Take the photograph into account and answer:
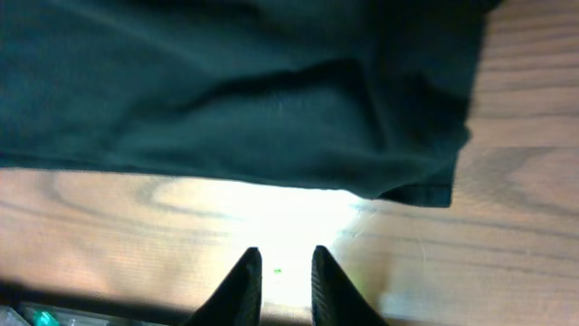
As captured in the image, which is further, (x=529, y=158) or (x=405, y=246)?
(x=405, y=246)

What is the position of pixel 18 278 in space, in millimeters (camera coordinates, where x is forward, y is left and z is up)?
(358, 330, -144)

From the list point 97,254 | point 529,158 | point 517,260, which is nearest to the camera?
point 529,158

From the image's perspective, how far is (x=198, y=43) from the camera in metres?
0.15

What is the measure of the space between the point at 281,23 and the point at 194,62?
0.05 metres

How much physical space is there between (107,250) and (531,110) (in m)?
0.34

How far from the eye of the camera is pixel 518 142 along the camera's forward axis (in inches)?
5.77

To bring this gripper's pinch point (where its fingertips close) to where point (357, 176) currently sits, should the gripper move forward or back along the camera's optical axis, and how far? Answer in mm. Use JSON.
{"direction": "forward", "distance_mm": 75}

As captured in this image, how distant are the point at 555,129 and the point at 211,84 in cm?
17.5

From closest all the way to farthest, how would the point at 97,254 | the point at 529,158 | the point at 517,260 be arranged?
1. the point at 529,158
2. the point at 517,260
3. the point at 97,254

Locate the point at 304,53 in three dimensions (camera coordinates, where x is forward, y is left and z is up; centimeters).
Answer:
(14.4, -0.9, 5.3)

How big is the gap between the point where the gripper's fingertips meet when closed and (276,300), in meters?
0.19

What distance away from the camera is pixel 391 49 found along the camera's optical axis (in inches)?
5.35

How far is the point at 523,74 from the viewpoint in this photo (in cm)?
13.0

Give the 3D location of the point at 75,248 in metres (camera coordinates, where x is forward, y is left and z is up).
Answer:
(0.292, 0.212, -0.087)

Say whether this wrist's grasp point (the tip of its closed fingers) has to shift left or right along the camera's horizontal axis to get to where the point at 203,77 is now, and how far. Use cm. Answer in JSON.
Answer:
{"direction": "left", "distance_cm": 4.6}

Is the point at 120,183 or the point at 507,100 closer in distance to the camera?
the point at 507,100

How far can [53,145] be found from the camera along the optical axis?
0.21 metres

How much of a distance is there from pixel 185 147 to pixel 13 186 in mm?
193

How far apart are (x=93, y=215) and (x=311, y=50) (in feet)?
0.78

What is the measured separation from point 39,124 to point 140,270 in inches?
6.28

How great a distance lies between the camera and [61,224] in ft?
0.90

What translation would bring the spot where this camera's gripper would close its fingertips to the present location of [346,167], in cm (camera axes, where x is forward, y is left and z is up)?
(7.5, -3.4, 3.2)

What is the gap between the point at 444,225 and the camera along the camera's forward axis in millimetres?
183

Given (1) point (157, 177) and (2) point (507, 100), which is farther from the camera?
(1) point (157, 177)

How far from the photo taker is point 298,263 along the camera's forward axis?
232 mm

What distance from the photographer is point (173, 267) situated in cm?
27.3
